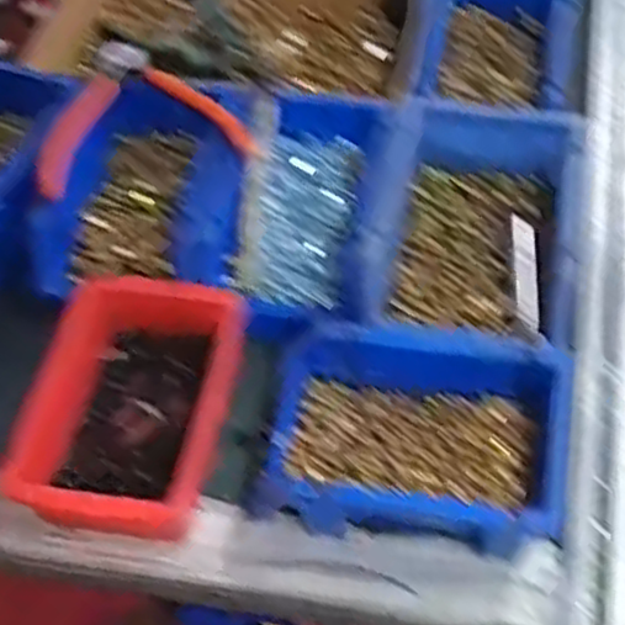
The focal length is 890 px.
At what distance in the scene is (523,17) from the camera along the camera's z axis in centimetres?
67.7

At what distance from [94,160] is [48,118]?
43 mm

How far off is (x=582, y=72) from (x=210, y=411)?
435 mm

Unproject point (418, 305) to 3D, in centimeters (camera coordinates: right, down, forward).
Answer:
(6.8, -0.4, 56.2)

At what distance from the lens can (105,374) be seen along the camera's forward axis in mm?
565

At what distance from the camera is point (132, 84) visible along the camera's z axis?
59.9 cm

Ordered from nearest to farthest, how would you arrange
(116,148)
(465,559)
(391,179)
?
(465,559) < (391,179) < (116,148)

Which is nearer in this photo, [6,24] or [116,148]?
[116,148]

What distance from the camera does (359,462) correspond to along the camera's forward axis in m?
0.484

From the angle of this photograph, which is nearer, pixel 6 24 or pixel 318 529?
pixel 318 529

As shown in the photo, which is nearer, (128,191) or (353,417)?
(353,417)

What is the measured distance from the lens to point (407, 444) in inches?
19.63

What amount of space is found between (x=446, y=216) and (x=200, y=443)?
0.232 meters

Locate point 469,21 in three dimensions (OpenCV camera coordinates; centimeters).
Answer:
(11.9, -21.9, 67.7)

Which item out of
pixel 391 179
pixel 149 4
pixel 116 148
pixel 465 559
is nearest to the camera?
pixel 465 559

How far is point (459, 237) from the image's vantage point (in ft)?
1.930

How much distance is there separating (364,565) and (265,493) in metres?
0.067

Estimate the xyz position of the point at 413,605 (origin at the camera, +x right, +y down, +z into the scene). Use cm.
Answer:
(5.4, 15.8, 46.4)

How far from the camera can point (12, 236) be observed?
0.562m

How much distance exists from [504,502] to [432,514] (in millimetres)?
40

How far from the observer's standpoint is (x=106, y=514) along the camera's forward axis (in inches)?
17.97

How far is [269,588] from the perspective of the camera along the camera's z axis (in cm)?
47.4

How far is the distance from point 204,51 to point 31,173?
0.192 metres
